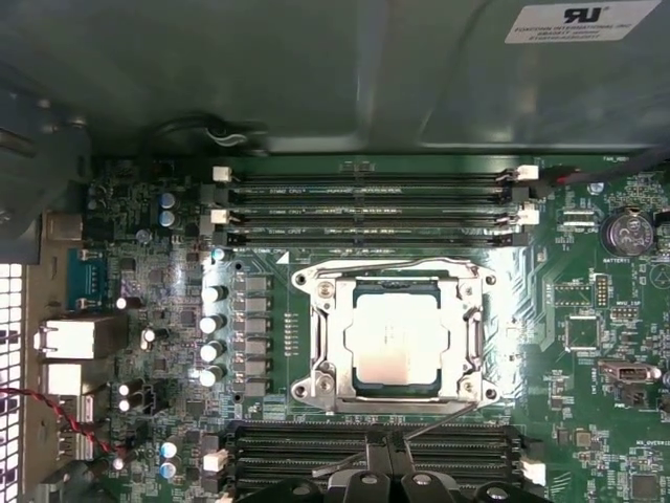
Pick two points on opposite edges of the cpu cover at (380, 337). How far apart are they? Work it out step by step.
Real size ~ 8.3 cm
Opposite edges: (311, 337), (483, 337)
Size in pixels = 483 - 311 = 172 px
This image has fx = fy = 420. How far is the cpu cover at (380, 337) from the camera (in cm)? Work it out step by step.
Distance from the camera = focal length * real size / size in pixels = 420 * 8.3 / 172 = 20.3 cm
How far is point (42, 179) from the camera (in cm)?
15.3
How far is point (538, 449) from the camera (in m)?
0.184
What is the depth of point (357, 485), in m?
0.098
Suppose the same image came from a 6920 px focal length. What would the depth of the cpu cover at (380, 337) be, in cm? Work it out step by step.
Distance from the camera = focal length * real size / size in pixels = 6920 * 8.3 / 172 = 333.9 cm
